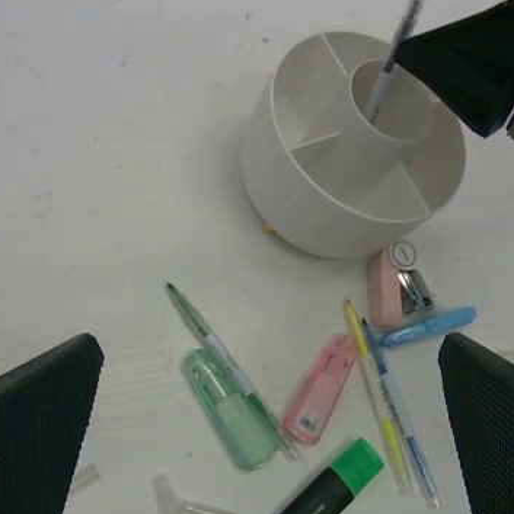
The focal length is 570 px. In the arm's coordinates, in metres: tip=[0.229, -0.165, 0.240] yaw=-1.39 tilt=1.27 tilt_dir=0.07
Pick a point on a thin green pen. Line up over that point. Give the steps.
Thin green pen: at (201, 338)
Spot straight below the gripper: (143, 462)
Error right in the picture ≈ 0.029 m
Error up in the picture ≈ 0.081 m
Picture right, in the arm's axes = (cos(yaw), sin(yaw)) = (cos(-1.39), sin(-1.39)) = (0.180, -0.984)
Picture up, in the arm's axes = (-sin(yaw), cos(yaw)) = (0.984, 0.180)
Move = error right · picture right + error up · picture up = 0.029 · (0.180, -0.984) + 0.081 · (0.984, 0.180) = (0.085, -0.014) m
Goal = tip + move = (0.229, -0.165) + (0.085, -0.014) = (0.314, -0.179) m
Distance to move = √(0.085² + (-0.014)²) = 0.086 m
Lined up before the move (within 0.02 m)? 0.086 ≥ 0.02, so no
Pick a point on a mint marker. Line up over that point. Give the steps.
Mint marker: at (229, 409)
Spot straight below the gripper: (143, 462)
Error right in the picture ≈ 0.049 m
Error up in the picture ≈ 0.034 m
Picture right, in the arm's axes = (cos(yaw), sin(yaw)) = (cos(-1.39), sin(-1.39)) = (0.180, -0.984)
Picture up, in the arm's axes = (-sin(yaw), cos(yaw)) = (0.984, 0.180)
Move = error right · picture right + error up · picture up = 0.049 · (0.180, -0.984) + 0.034 · (0.984, 0.180) = (0.042, -0.042) m
Goal = tip + move = (0.229, -0.165) + (0.042, -0.042) = (0.271, -0.207) m
Distance to move = √(0.042² + (-0.042)²) = 0.059 m
Lined up before the move (within 0.02 m)? 0.059 ≥ 0.02, so no
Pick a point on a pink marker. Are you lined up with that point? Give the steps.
Pink marker: at (319, 386)
Spot straight below the gripper: (143, 462)
Error right in the picture ≈ 0.113 m
Error up in the picture ≈ 0.055 m
Picture right, in the arm's axes = (cos(yaw), sin(yaw)) = (cos(-1.39), sin(-1.39)) = (0.180, -0.984)
Picture up, in the arm's axes = (-sin(yaw), cos(yaw)) = (0.984, 0.180)
Move = error right · picture right + error up · picture up = 0.113 · (0.180, -0.984) + 0.055 · (0.984, 0.180) = (0.074, -0.101) m
Goal = tip + move = (0.229, -0.165) + (0.074, -0.101) = (0.303, -0.266) m
Distance to move = √(0.074² + (-0.101)²) = 0.125 m
Lined up (within 0.02 m)? 0.125 ≥ 0.02, so no
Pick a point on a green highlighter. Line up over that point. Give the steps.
Green highlighter: at (315, 507)
Spot straight below the gripper: (143, 462)
Error right in the picture ≈ 0.108 m
Error up in the picture ≈ -0.024 m
Picture right, in the arm's axes = (cos(yaw), sin(yaw)) = (cos(-1.39), sin(-1.39)) = (0.180, -0.984)
Picture up, in the arm's axes = (-sin(yaw), cos(yaw)) = (0.984, 0.180)
Move = error right · picture right + error up · picture up = 0.108 · (0.180, -0.984) + (-0.024) · (0.984, 0.180) = (-0.004, -0.111) m
Goal = tip + move = (0.229, -0.165) + (-0.004, -0.111) = (0.225, -0.276) m
Distance to move = √((-0.004)² + (-0.111)²) = 0.111 m
Lined up before the move (within 0.02 m)? 0.111 ≥ 0.02, so no
